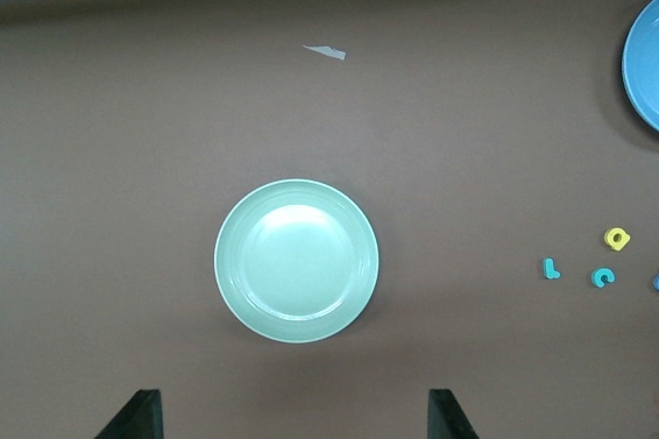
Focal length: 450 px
Distance from the jaw tips to the green plate located at 296,249 along the approach axis? Measure in centimeters.
=> 40.1 centimetres.
Should the jaws be shifted right to match up with the green plate located at 296,249?
=> No.
